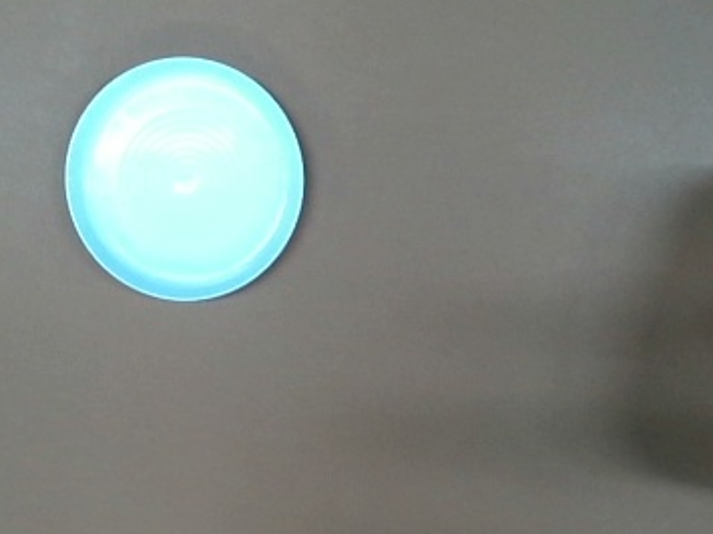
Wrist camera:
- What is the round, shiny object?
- It looks like a plate.
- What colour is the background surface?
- Brownish grey
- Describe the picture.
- A bright light-blue plate sits on a plain grey surface, with a dark shadow at the right edge.
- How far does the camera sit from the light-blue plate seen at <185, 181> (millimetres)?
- 608 mm
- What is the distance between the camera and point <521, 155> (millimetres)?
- 627 mm
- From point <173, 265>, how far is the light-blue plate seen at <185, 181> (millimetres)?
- 67 mm
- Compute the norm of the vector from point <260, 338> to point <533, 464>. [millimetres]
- 249 mm
